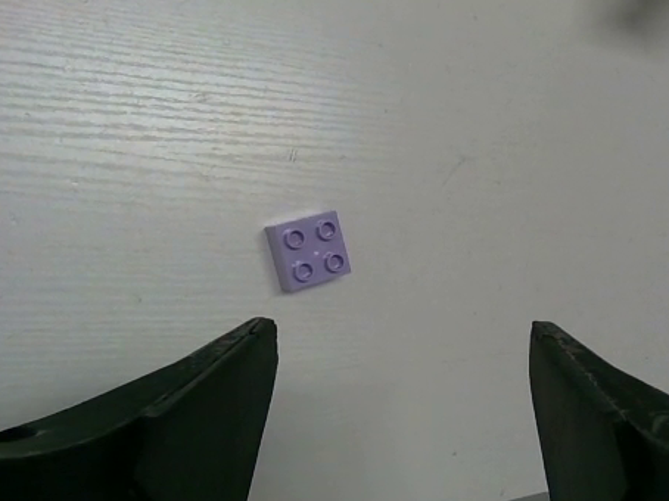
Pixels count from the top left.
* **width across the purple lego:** 3.4 centimeters
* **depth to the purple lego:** 27.4 centimeters
